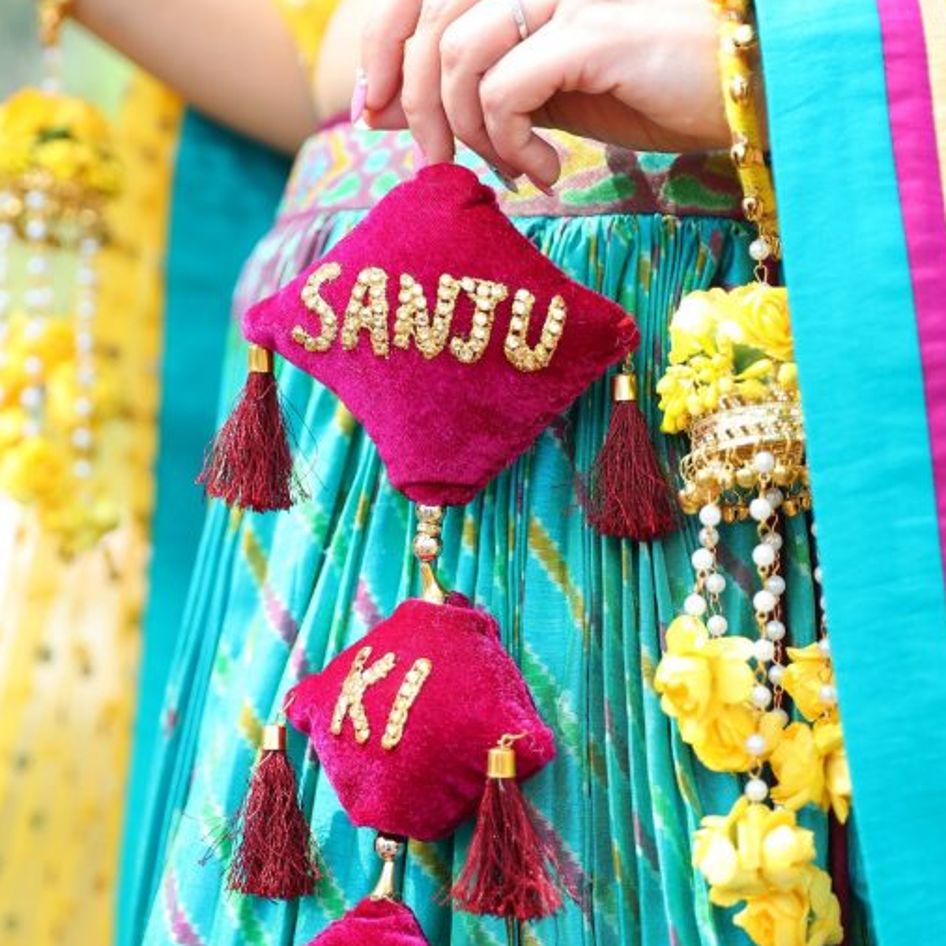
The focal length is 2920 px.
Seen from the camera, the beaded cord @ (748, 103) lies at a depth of 93.9 centimetres.
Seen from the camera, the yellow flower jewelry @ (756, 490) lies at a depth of 96.6 centimetres.
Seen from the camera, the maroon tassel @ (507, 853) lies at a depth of 93.4 centimetres.
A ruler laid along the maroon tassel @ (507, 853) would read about 5.5 centimetres.
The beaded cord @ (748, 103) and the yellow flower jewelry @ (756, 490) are 12.8 centimetres apart.
